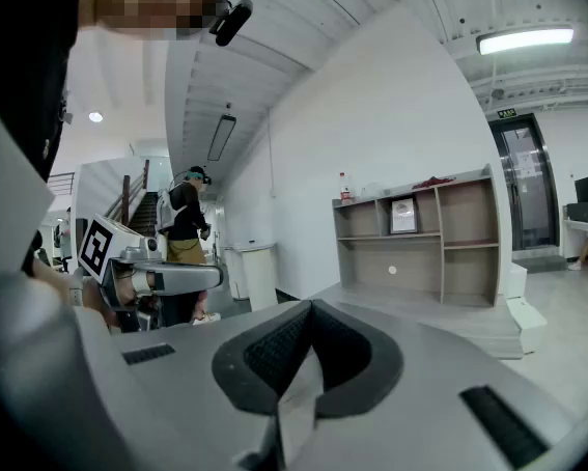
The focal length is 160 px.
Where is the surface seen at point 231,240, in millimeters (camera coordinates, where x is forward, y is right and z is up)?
(3893, -1584, -127)

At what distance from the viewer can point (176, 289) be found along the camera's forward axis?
14.4cm

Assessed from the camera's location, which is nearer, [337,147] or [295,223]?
[337,147]

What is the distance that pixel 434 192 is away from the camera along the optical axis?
61.8 centimetres

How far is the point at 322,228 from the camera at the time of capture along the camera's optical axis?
52.53 inches

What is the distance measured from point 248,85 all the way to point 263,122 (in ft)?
2.023

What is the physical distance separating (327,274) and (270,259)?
664 mm

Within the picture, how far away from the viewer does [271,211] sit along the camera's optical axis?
2027mm

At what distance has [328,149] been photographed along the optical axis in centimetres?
116.2

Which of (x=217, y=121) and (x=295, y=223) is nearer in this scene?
(x=295, y=223)

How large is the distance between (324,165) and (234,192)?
8.754 ft

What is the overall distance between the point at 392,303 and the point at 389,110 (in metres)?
1.150

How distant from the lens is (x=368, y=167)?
909mm

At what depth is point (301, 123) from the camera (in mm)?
1381

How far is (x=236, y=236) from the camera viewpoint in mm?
3471

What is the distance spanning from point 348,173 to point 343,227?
1.309ft

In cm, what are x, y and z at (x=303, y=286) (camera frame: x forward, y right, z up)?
(164.1, 9.5, -55.1)

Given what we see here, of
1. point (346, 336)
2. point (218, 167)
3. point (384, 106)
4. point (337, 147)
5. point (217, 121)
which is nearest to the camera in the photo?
point (346, 336)

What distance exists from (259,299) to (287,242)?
69.7 centimetres

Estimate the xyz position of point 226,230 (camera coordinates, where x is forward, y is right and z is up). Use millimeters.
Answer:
(4243, -1884, 117)

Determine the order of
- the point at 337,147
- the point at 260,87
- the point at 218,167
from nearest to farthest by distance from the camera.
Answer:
1. the point at 337,147
2. the point at 260,87
3. the point at 218,167

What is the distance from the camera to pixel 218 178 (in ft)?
13.973

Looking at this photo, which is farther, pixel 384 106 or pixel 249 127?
pixel 249 127
